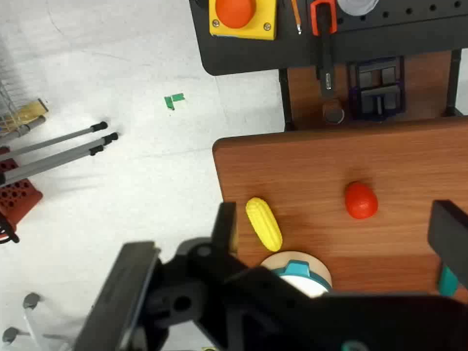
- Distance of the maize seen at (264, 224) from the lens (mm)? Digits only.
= 488
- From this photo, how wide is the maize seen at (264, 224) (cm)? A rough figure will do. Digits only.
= 3
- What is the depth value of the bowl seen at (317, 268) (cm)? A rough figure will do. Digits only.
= 52
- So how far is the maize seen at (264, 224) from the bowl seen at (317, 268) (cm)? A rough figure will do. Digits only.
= 11
